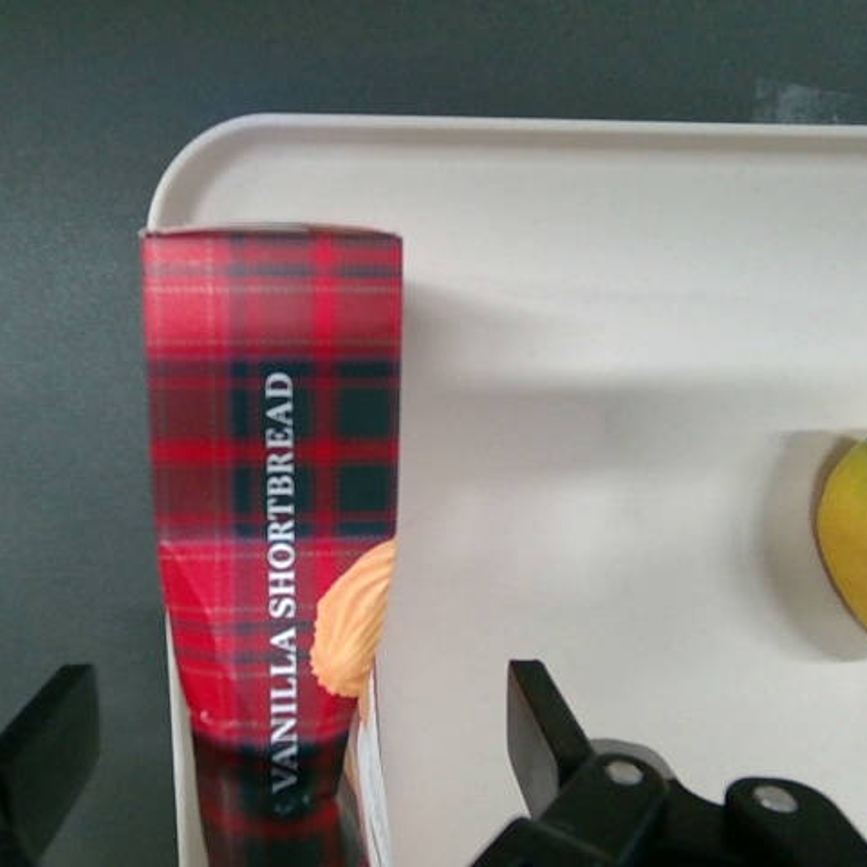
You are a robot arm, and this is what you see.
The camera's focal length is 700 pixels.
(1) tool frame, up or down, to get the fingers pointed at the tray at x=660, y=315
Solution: You'd move up.
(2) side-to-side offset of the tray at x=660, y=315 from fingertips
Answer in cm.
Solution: Maybe 10.9 cm right.
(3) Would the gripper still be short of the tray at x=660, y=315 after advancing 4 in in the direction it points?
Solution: No
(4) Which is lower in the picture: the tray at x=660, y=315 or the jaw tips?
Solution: The jaw tips are lower in the picture.
